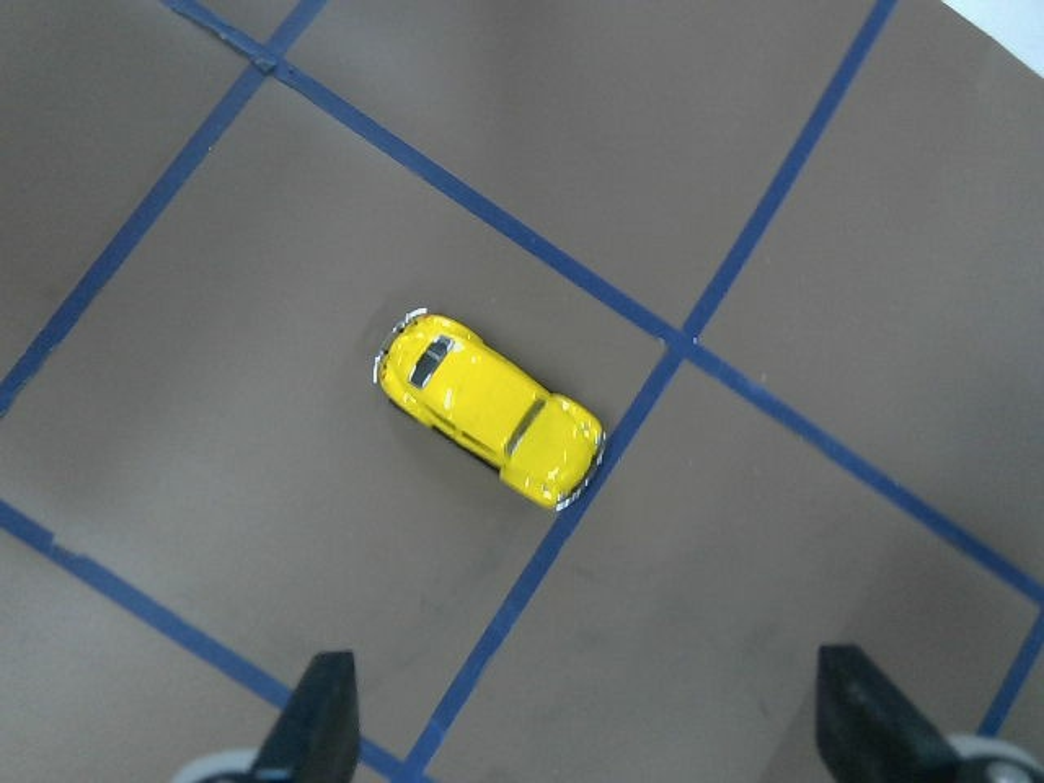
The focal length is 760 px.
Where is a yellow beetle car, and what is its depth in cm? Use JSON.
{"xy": [436, 367], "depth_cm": 32.7}
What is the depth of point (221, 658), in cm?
34.2
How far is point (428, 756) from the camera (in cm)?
34.9
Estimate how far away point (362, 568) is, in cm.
35.2
